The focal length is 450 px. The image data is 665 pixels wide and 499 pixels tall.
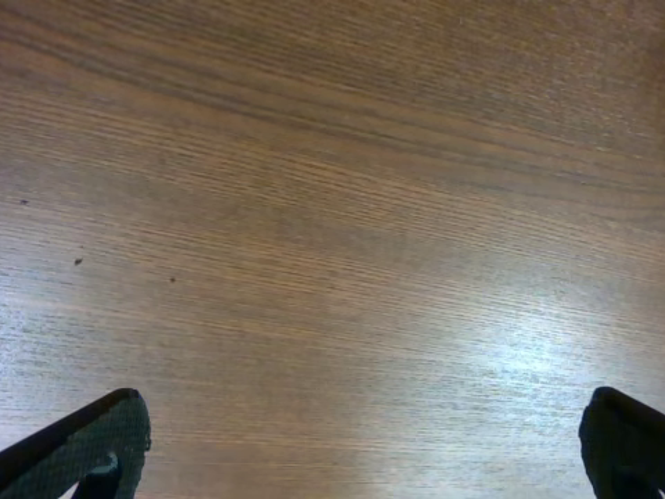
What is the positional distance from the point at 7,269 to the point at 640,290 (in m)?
0.328

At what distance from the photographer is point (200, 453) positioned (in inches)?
10.37

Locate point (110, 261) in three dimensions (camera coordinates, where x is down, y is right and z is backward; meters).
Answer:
(0.005, -0.102, -0.217)

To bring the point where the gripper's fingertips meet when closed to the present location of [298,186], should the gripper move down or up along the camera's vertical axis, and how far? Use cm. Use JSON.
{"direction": "up", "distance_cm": 6.3}

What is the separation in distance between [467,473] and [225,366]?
0.576 feet

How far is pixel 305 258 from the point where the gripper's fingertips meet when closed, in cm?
13.4

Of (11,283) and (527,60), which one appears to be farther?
(11,283)

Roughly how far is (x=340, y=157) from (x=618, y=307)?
187 mm

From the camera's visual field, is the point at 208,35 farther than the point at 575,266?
No

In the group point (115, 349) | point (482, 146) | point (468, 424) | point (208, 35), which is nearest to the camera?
point (208, 35)

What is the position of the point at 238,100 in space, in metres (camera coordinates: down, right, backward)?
(-0.063, -0.039, -0.195)

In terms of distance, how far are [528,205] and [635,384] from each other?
0.156m

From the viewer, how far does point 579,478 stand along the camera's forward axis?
0.991 ft

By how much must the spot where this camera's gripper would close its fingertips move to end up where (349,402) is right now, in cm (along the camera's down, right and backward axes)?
(5.4, 0.2, -16.4)

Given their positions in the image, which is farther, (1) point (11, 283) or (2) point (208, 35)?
(1) point (11, 283)

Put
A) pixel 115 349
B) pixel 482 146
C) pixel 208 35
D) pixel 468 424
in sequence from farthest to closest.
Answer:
1. pixel 468 424
2. pixel 115 349
3. pixel 482 146
4. pixel 208 35

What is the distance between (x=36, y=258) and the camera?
0.702 ft

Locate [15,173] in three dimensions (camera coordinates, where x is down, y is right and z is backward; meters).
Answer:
(-0.032, -0.132, -0.200)

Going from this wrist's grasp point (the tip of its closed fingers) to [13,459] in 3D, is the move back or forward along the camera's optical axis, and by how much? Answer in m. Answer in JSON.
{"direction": "back", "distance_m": 0.027}

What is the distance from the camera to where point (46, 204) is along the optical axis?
20.5cm

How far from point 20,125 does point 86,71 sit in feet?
0.118

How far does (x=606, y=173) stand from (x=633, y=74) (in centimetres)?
4.9

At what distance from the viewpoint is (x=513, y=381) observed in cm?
26.4

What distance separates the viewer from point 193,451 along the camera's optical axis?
26.2 centimetres

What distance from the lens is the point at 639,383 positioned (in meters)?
0.274

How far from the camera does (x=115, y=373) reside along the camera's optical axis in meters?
0.239

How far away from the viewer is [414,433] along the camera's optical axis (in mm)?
272
